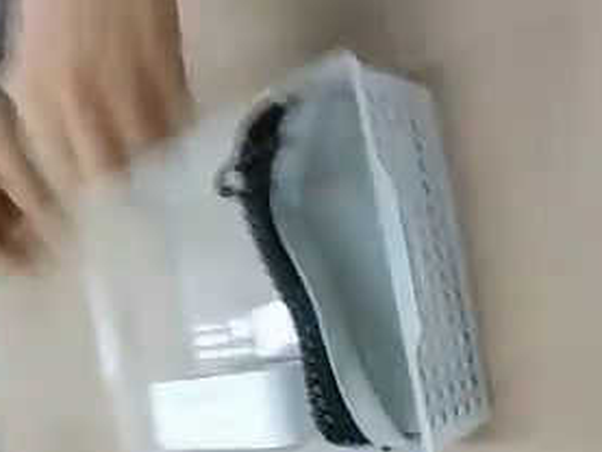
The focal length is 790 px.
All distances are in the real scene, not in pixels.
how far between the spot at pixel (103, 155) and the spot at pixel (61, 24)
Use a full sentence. A string stretched from the spot at pixel (103, 155) to the spot at pixel (61, 24) would measure 0.062 metres.
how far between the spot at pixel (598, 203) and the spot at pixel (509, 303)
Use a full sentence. A string stretched from the spot at pixel (598, 203) to the spot at pixel (509, 303) would measure 0.080 metres.
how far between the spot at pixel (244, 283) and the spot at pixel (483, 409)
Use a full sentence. A string stretched from the spot at pixel (244, 283) to the spot at pixel (483, 409) would measure 0.192 metres.
